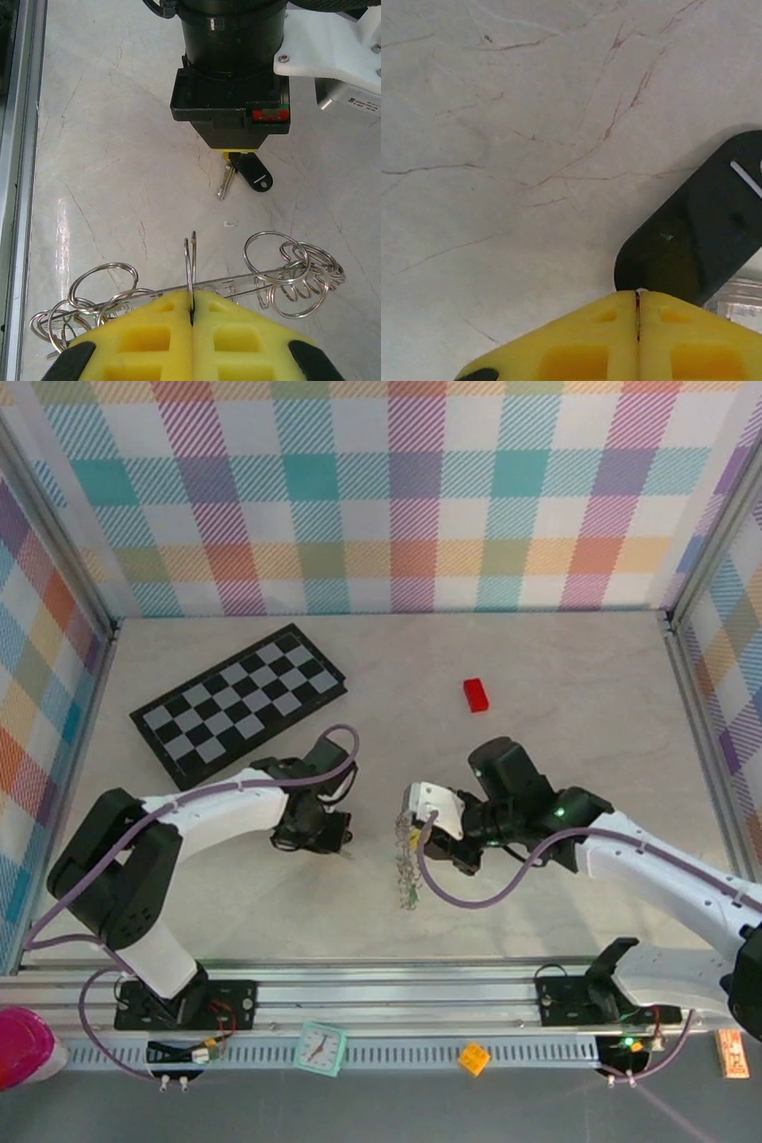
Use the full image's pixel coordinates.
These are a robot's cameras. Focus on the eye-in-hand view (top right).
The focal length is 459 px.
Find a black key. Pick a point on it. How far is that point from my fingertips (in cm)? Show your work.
Where the fingertips would meet: pixel (639, 318), depth ≈ 9.3 cm
Black key: pixel (718, 211), depth ≈ 9.8 cm
Forward = object depth - fingertip depth = 9.8 - 9.3 = 0.5 cm
Right of the fingertips ≈ 1.7 cm
Down from the fingertips ≈ -2.1 cm
Total distance = √(forward² + right² + down²) = √(0.5² + 1.7² + (-2.1)²) = 2.7 cm
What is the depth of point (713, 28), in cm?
9.1
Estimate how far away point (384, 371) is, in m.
0.107
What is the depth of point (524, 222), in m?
0.099
